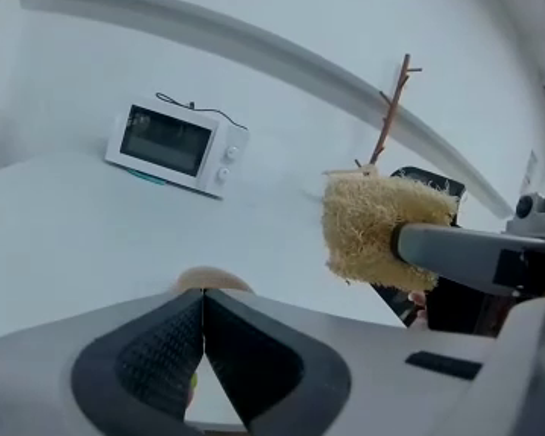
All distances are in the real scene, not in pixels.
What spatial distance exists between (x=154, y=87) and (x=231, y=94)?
1.321 ft

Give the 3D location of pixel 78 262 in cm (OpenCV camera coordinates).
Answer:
(-27.1, 7.7, 25.5)

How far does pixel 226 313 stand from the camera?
3.86 inches

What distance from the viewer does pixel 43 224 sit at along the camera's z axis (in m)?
0.260

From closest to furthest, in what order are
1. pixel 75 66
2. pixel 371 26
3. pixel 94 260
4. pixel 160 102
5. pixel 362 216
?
1. pixel 362 216
2. pixel 94 260
3. pixel 160 102
4. pixel 75 66
5. pixel 371 26

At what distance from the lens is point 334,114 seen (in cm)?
126.6

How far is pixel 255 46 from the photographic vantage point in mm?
983

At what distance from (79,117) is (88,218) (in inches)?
37.43

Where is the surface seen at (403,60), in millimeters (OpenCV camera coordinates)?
(811, -847, 1127)

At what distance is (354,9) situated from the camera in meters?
0.934

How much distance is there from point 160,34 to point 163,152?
0.746 meters

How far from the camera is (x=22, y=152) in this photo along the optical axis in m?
0.768

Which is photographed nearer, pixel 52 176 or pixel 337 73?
pixel 52 176

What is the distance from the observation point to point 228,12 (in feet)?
2.518

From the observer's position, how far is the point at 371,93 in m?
1.229

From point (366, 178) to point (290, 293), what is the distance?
35.3cm

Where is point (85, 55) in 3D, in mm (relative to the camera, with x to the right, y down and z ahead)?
(-898, -818, 710)

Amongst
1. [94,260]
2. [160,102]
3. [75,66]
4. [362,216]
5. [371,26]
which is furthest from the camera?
[371,26]

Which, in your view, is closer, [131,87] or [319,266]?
[319,266]

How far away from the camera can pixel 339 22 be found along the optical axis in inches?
36.93

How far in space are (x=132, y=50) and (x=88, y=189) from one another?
0.882 metres

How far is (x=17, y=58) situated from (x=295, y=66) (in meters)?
1.595

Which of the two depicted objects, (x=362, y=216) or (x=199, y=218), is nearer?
(x=362, y=216)
